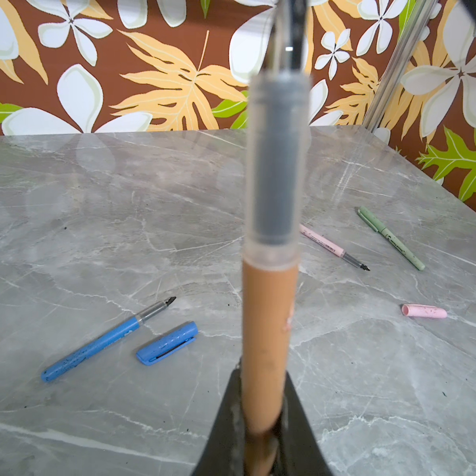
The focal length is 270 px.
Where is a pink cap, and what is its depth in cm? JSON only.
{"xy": [411, 309], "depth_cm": 34.3}
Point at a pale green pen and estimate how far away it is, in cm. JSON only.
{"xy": [364, 214], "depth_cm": 46.9}
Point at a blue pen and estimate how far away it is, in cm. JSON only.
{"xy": [131, 324], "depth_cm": 26.3}
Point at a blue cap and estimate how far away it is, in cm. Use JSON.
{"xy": [181, 336], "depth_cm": 26.2}
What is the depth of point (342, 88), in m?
0.681
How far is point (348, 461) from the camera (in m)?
0.230
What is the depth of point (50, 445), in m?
0.199
